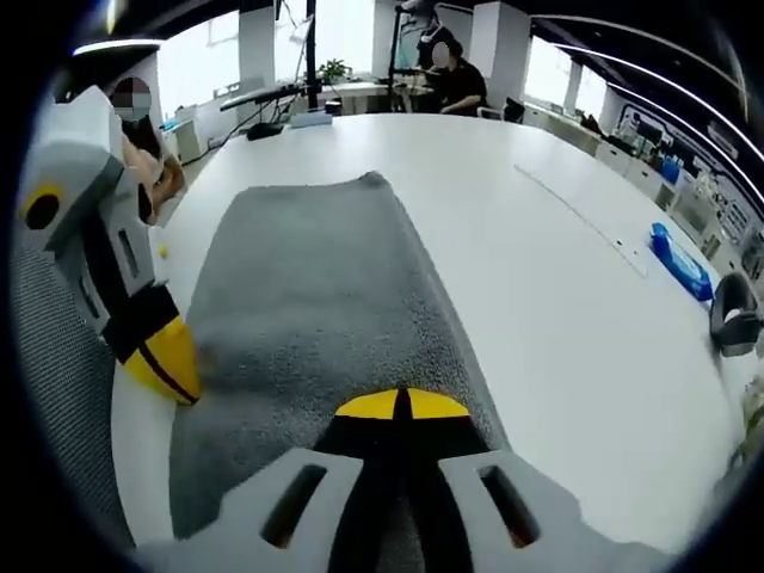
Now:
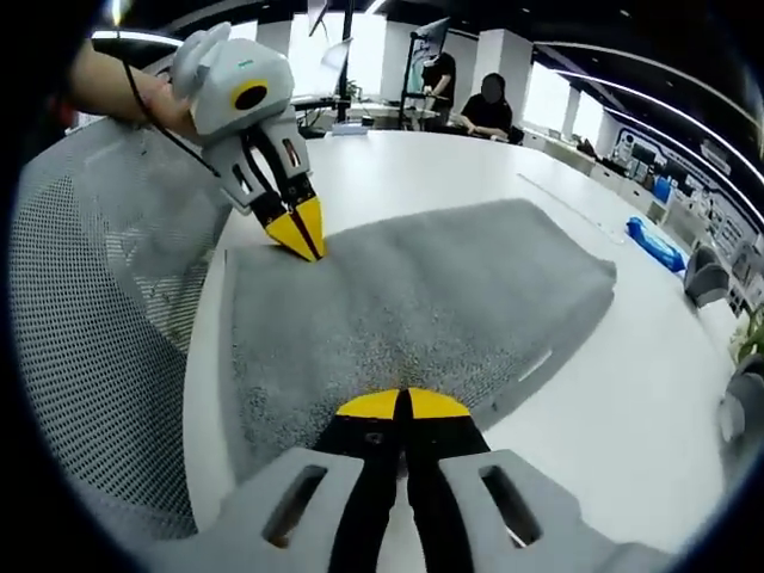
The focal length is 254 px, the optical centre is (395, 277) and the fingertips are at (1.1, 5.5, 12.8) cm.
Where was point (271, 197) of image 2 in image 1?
[117, 326]
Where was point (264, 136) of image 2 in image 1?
[102, 228]
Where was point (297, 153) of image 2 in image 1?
[135, 254]
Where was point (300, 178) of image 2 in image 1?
[146, 295]
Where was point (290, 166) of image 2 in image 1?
[130, 277]
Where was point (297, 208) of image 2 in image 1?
[148, 343]
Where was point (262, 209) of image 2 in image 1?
[113, 343]
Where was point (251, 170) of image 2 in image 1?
[93, 284]
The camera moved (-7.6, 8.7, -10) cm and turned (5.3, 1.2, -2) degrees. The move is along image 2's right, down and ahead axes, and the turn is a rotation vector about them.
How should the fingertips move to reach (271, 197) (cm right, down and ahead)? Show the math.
Match in image 1: (117, 326)
Lens distortion: too large to triangulate
Depth by eye ≈ 16.8 cm
Right of the camera ≈ -9.4 cm
Down from the camera ≈ -6.1 cm
From the fingertips = (right, down, depth) − fingertips = (-9.4, -6.1, 16.8) − (1.1, 5.5, 12.8) = (-10.5, -11.6, 4.0) cm
Between the fingers? no
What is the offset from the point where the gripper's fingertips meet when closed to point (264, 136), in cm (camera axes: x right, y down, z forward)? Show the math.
Match in image 1: (102, 228)
Lens distortion: too large to triangulate
Depth by eye ≈ 16.0 cm
Right of the camera ≈ -10.5 cm
Down from the camera ≈ -11.3 cm
From the fingertips = (right, down, depth) − fingertips = (-10.5, -11.3, 16.0) − (1.1, 5.5, 12.8) = (-11.6, -16.8, 3.2) cm
Between the fingers? no
